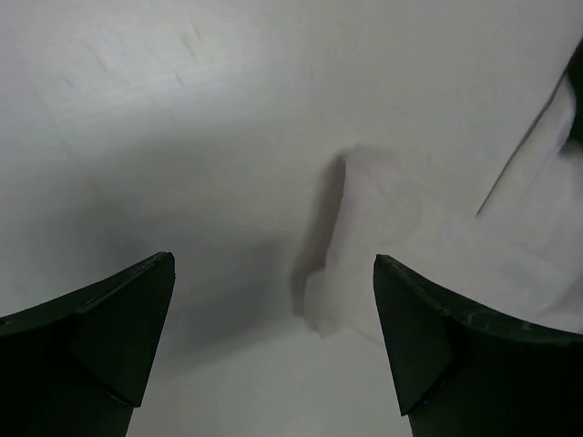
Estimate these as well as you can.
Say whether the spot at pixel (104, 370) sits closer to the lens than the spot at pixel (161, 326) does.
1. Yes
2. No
1. Yes
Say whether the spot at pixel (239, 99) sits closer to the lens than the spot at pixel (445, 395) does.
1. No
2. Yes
1. No
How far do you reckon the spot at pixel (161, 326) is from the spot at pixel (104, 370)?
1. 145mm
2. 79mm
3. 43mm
3. 43mm
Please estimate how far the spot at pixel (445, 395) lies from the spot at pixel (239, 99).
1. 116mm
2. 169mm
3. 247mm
2. 169mm
